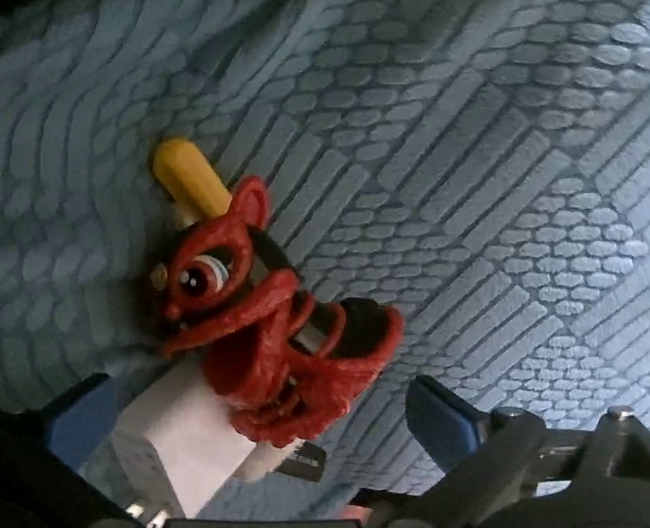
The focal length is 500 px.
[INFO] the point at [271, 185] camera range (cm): 21.6
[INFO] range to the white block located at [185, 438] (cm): 17.7
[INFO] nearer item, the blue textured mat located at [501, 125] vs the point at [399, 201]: blue textured mat located at [501, 125]
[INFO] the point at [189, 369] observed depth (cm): 18.7
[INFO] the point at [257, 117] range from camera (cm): 18.8
